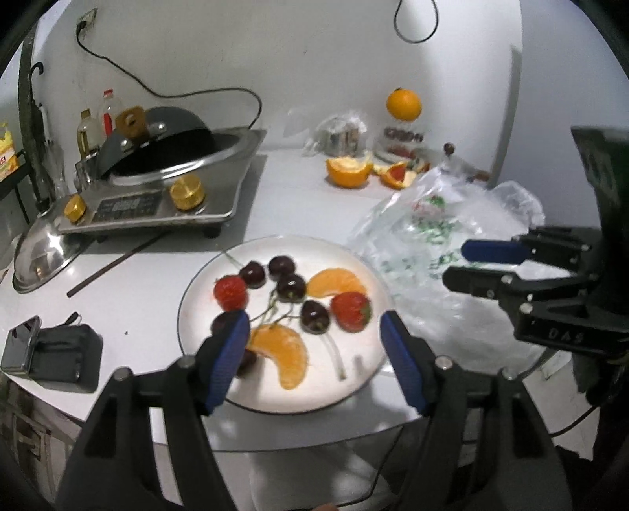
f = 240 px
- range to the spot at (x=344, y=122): 21.0 in
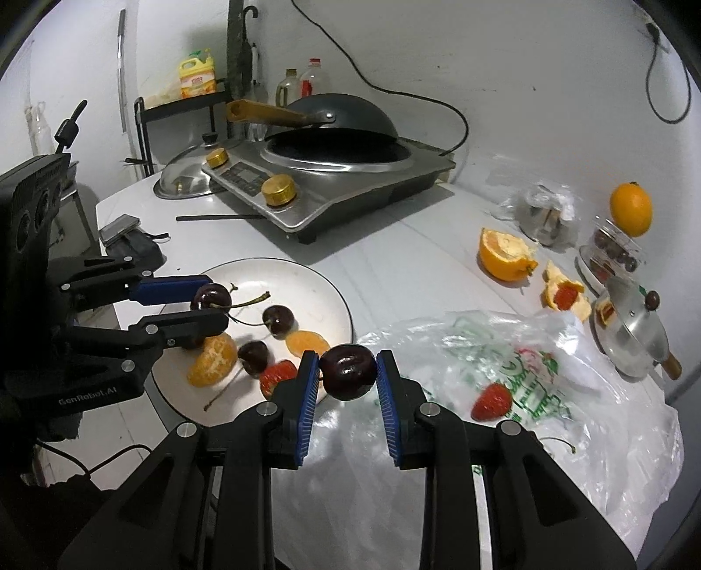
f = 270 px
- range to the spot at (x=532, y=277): 13.8 in
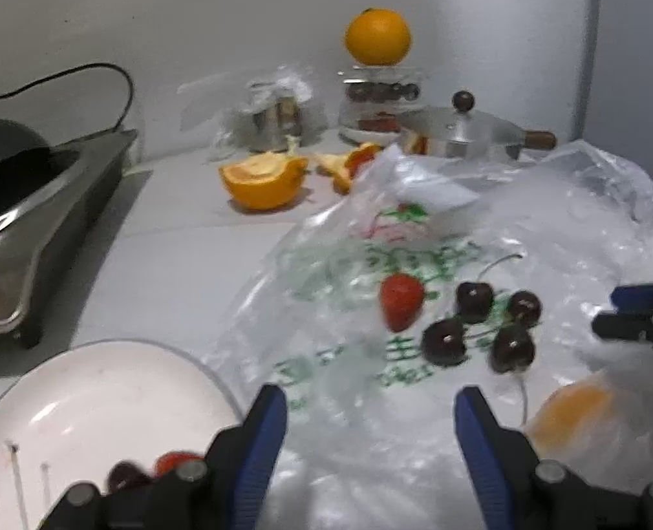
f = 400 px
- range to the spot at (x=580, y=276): 10.7 in
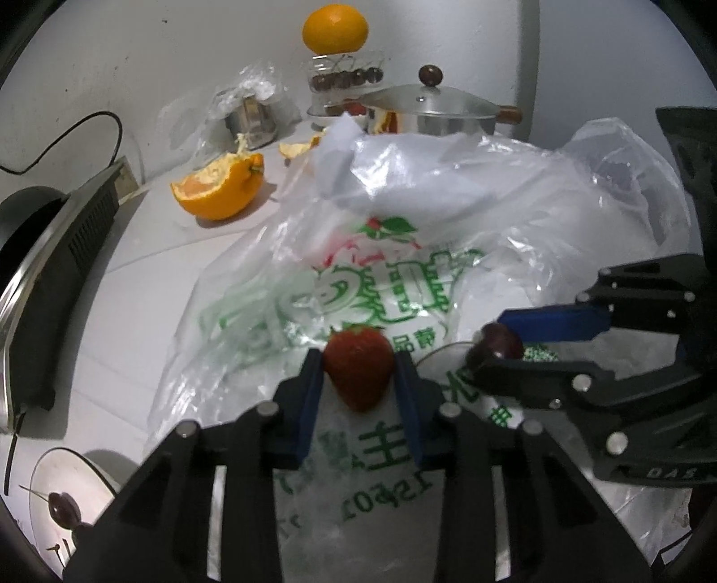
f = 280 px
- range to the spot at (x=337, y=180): 3.7 in
